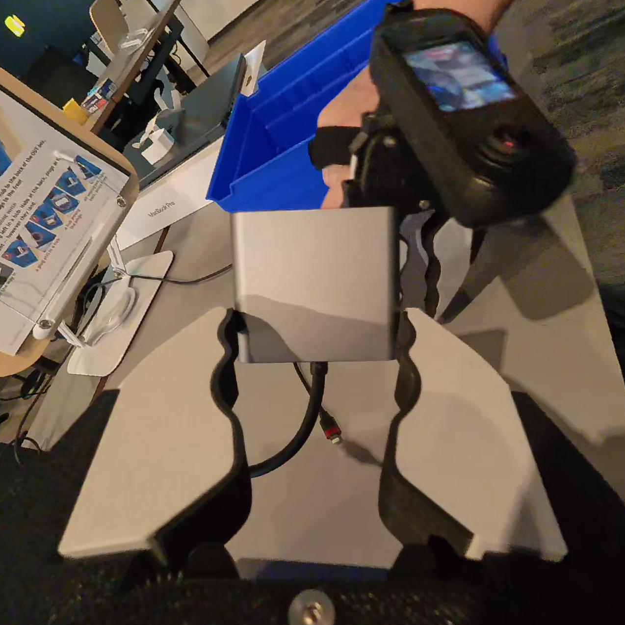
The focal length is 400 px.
Input: hey which is further back, the blue bin located at (280, 135) or the grey metal hub located at (316, 283)
Output: blue bin
Input: camera to the red-and-black connector located at (328, 429) distance pls
[m] Just the number.
Output: 0.302
Input: how far away is the red-and-black connector located at (328, 429) from the grey metal hub located at (316, 283)
[m] Just the number.
Output: 0.195
